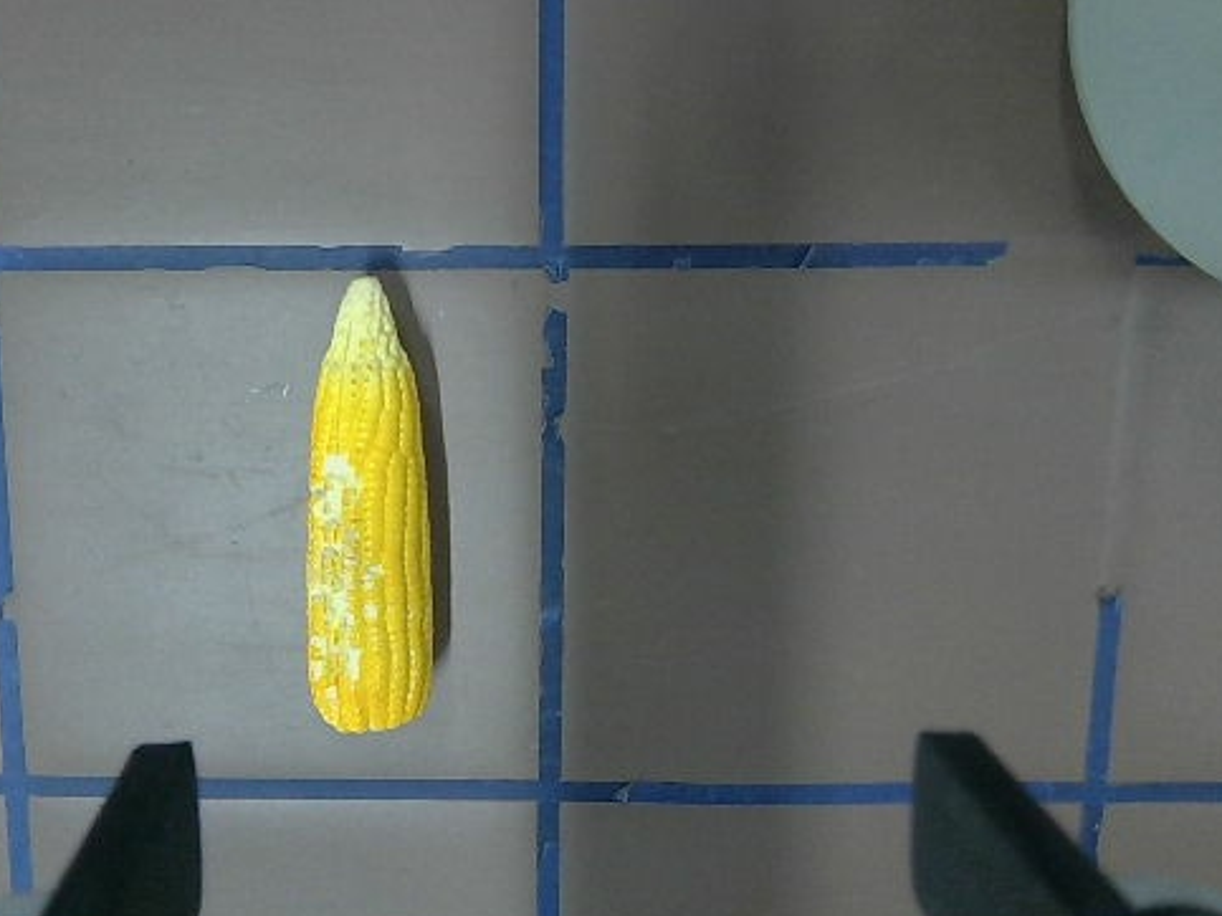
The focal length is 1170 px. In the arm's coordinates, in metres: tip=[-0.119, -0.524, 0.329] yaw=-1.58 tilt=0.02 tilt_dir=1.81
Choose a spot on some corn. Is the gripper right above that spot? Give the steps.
Corn: at (365, 474)
Going straight down, the gripper lands at: (505, 389)
Error right in the image ≈ -0.055 m
Error up in the image ≈ -0.027 m
Image right, in the arm's axes = (cos(yaw), sin(yaw)) = (cos(-1.58), sin(-1.58)) = (-0.009, -1.000)
Image up, in the arm's axes = (-sin(yaw), cos(yaw)) = (1.000, -0.009)
Move = error right × image right + error up × image up = -0.055 × (-0.009, -1.000) + (-0.027) × (1.000, -0.009) = (-0.027, 0.055) m
Goal = tip + move = (-0.119, -0.524) + (-0.027, 0.055) = (-0.146, -0.469) m
Length of the move = √((-0.027)² + 0.055²) = 0.061 m
Lined up (within 0.02 m)? 0.061 ≥ 0.02, so no
